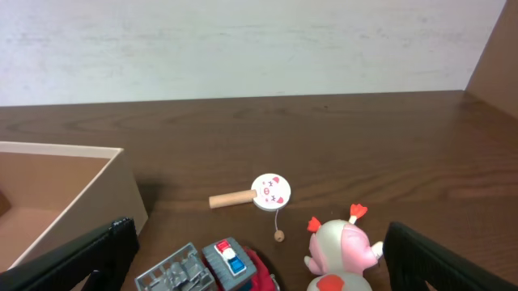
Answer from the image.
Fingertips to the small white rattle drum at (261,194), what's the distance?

around 23.4 centimetres

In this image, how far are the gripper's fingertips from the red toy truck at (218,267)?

around 11.2 centimetres

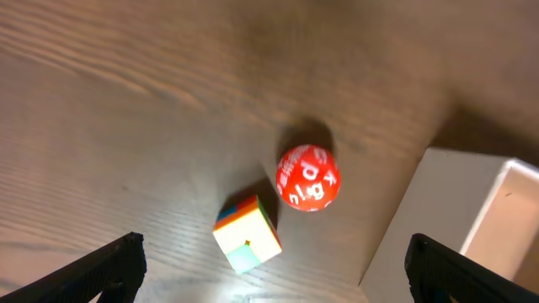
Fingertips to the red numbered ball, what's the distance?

around 15.3 centimetres

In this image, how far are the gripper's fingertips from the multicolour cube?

around 16.8 centimetres

